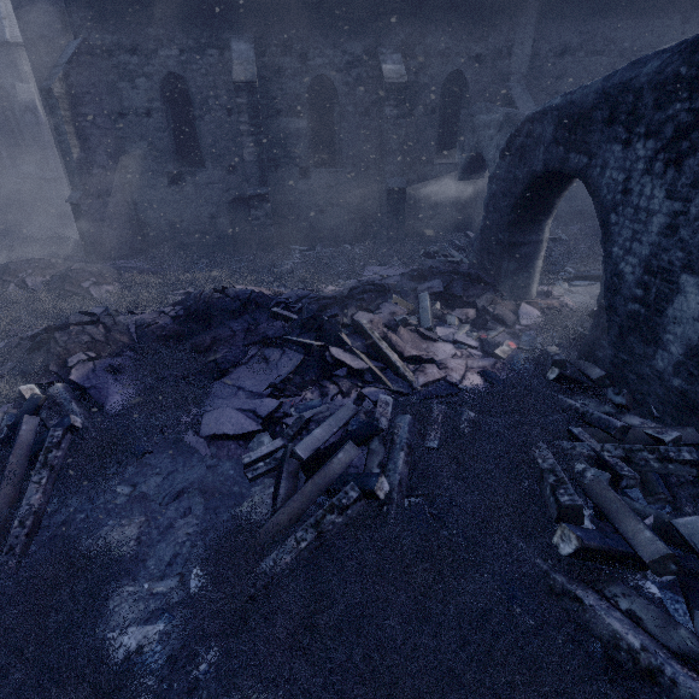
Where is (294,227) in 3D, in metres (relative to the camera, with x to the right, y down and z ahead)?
(-1.93, -4.32, 13.34)

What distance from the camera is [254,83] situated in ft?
33.5

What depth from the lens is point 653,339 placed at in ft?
15.7

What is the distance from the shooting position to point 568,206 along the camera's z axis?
15.2 m

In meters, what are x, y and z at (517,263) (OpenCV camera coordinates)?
(3.63, -1.88, 8.41)

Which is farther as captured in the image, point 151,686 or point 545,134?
point 545,134

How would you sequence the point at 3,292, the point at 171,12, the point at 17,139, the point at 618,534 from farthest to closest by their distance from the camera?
1. the point at 17,139
2. the point at 171,12
3. the point at 3,292
4. the point at 618,534

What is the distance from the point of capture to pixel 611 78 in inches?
202

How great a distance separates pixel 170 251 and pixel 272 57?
6649mm

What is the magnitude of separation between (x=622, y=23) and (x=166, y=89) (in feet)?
48.3

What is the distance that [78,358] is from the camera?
5984mm

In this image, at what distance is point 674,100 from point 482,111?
29.3 feet

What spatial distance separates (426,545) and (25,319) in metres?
9.17

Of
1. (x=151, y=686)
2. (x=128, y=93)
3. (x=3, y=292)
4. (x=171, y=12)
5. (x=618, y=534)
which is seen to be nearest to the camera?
(x=151, y=686)

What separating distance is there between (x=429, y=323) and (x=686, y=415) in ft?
12.6

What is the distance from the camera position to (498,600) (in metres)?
3.30

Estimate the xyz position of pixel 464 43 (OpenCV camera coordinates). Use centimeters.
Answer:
(354, -943, 1166)

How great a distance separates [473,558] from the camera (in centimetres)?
359

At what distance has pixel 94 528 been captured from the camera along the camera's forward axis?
370 cm

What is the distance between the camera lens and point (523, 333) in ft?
24.9

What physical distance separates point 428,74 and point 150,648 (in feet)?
48.1

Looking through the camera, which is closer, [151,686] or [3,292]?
[151,686]

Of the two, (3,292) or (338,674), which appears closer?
(338,674)
